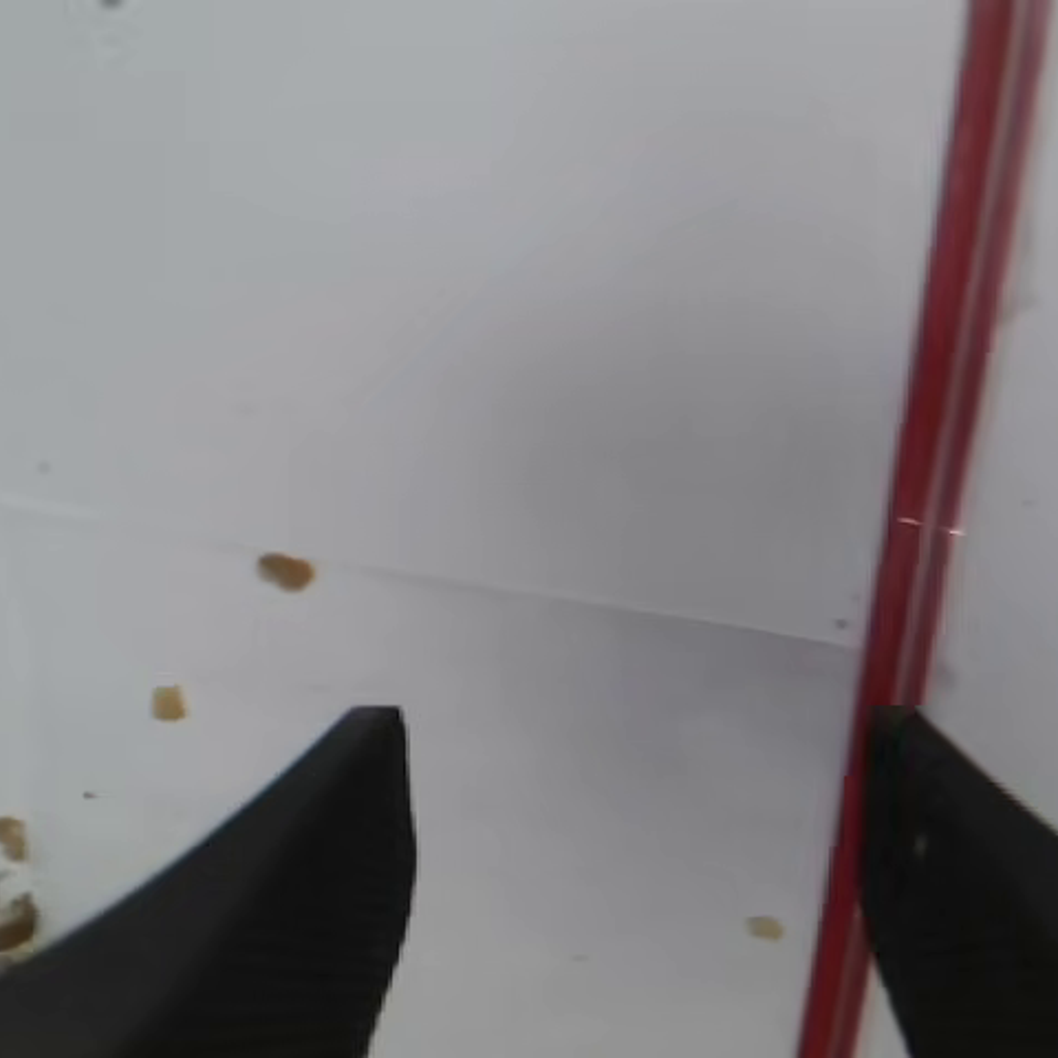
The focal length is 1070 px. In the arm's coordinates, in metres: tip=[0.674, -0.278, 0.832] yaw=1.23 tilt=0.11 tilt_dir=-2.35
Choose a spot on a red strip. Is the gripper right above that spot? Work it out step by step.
Red strip: pixel (1001, 60)
Where the gripper would land: (671, 587)
Gap right in the picture ~ 0.042 m
Gap up in the picture ~ 0.079 m
Picture right, in the arm's axes = (cos(yaw), sin(yaw)) = (cos(1.23), sin(1.23)) = (0.334, 0.942)
Picture up, in the arm's axes = (-sin(yaw), cos(yaw)) = (-0.942, 0.334)
Move = gap right * picture right + gap up * picture up = 0.042 * (0.334, 0.942) + 0.079 * (-0.942, 0.334) = (-0.060, 0.066) m
Target = tip + move = (0.674, -0.278) + (-0.060, 0.066) = (0.614, -0.212) m
Length of the move = sqrt((-0.060)**2 + 0.066**2) = 0.089 m
Lined up (within 0.02 m)? 0.089 >= 0.02, so no
